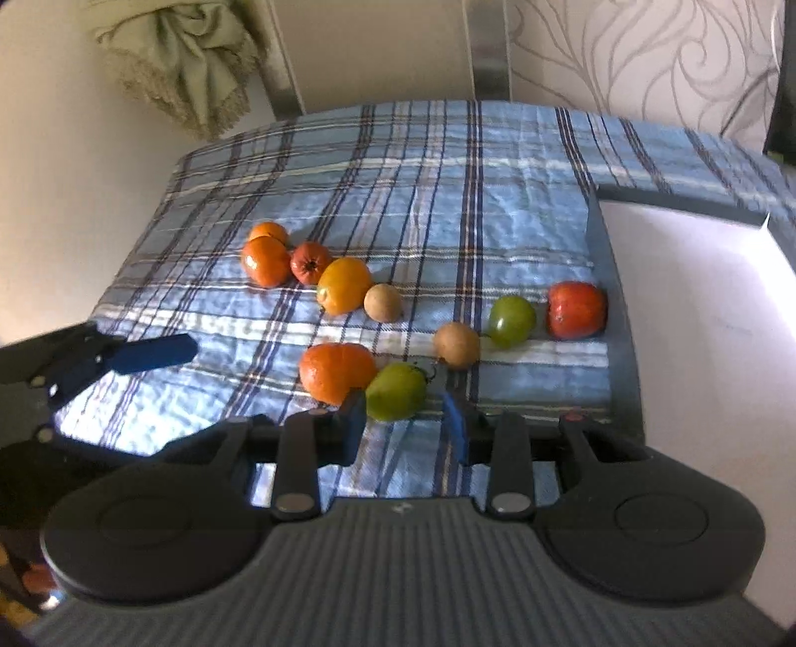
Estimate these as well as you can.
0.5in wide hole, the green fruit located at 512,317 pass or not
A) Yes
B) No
B
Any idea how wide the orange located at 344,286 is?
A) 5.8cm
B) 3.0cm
B
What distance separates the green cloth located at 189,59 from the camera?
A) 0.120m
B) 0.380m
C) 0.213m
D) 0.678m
B
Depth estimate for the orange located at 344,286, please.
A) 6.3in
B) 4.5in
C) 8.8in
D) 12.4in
C
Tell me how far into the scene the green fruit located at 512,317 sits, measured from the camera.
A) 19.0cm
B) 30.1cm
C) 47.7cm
A
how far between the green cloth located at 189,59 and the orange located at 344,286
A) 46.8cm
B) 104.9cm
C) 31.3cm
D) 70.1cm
A
